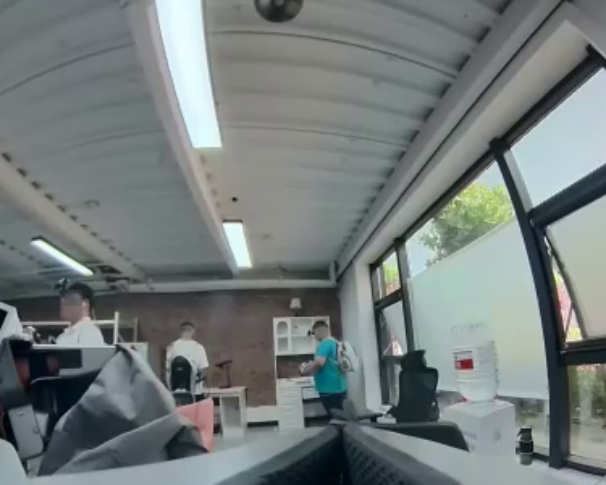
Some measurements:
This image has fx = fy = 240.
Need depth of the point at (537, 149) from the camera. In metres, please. about 1.3 m
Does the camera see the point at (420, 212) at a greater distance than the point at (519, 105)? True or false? true
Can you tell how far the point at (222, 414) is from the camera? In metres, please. about 3.7 m
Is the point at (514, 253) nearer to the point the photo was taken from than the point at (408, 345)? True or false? true
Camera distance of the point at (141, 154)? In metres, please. about 2.4 m
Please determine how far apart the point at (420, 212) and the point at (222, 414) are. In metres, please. about 4.7 m
